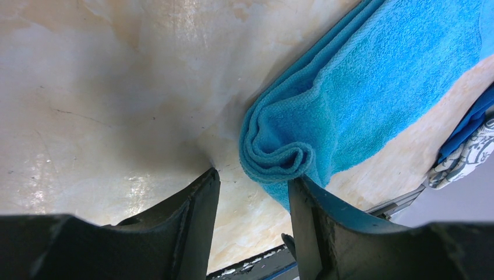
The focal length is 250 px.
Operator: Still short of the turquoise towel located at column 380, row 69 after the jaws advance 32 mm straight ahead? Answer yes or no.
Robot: Yes
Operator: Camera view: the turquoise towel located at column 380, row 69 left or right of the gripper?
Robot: The turquoise towel located at column 380, row 69? right.
